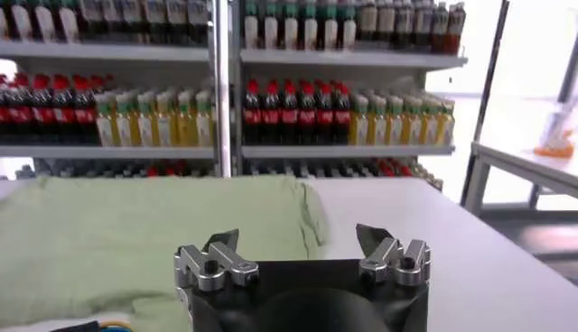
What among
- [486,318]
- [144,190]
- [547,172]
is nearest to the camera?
[486,318]

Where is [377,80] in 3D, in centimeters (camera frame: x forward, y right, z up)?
(101.9, 28.8, 30.3)

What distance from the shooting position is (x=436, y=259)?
0.340 m

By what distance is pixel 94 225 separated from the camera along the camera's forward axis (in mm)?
378

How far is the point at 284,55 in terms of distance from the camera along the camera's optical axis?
77.8cm

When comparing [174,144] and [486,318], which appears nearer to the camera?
[486,318]

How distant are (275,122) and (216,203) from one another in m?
0.425

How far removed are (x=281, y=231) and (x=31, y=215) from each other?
0.333 m

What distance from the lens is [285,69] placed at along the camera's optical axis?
93.6cm

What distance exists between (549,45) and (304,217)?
2.293 metres

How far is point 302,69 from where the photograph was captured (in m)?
0.936

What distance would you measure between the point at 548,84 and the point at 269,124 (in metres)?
2.135

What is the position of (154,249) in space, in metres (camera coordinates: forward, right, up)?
(0.340, -0.157, -0.091)

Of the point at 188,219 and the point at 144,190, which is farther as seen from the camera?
the point at 144,190

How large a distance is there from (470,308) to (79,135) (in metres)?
0.932

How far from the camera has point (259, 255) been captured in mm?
337

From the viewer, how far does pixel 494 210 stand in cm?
191.9

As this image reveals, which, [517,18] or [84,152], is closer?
[84,152]

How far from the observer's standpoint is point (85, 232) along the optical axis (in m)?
0.364

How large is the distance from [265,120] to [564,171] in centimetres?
73.7

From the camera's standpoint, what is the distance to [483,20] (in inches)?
64.41

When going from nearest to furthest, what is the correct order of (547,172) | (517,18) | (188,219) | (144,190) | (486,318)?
(486,318), (188,219), (144,190), (547,172), (517,18)

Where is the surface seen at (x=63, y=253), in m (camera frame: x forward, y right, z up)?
(0.329, -0.254, -0.093)
